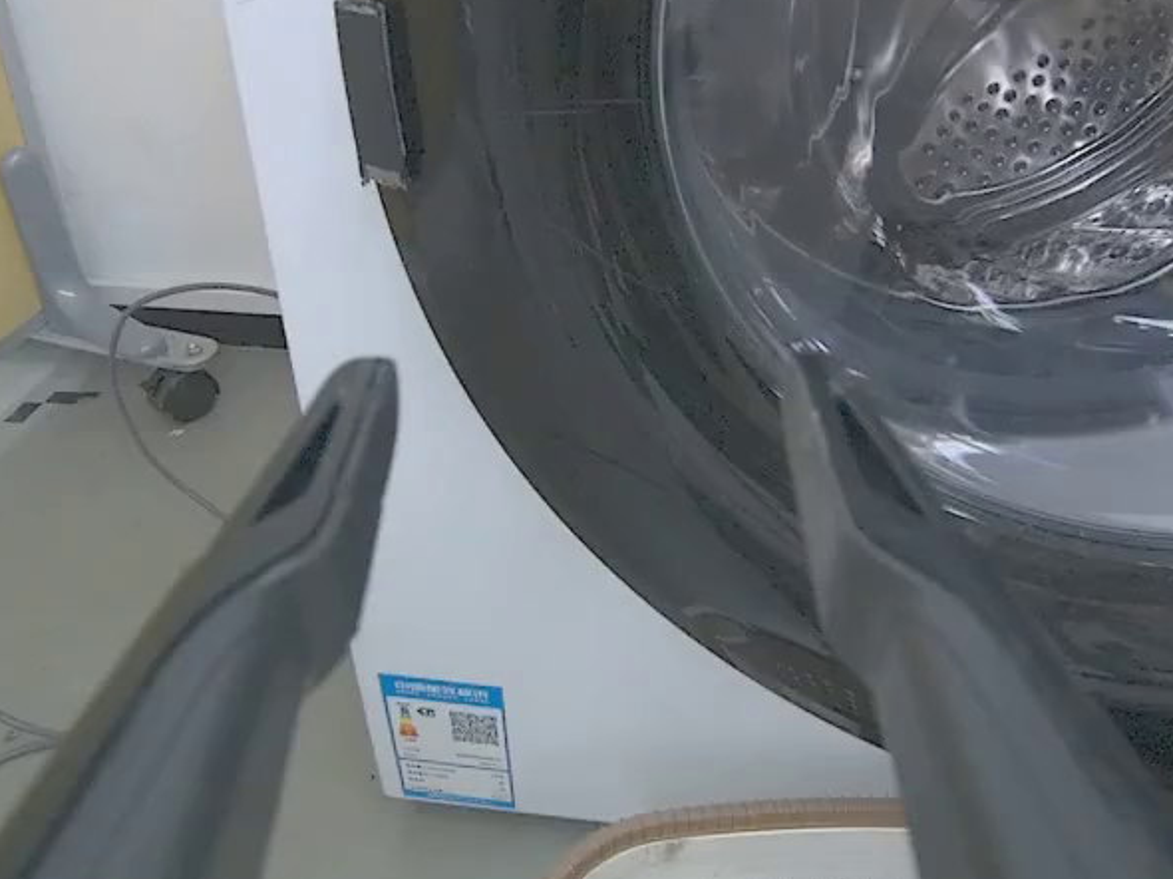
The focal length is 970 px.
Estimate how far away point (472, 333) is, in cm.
36.0
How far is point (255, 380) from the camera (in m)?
1.043
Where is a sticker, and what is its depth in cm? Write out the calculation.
Pixel: (448, 738)
Endpoints: (386, 734), (510, 748)
Apparent size = sqrt((510 - 386)**2 + (748 - 734)**2) = 125 px
Actual size ~ 7.1 cm
Distance from the camera = focal length * actual size / apparent size = 970 * 7.1 / 125 = 55.1 cm
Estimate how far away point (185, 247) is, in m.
1.044
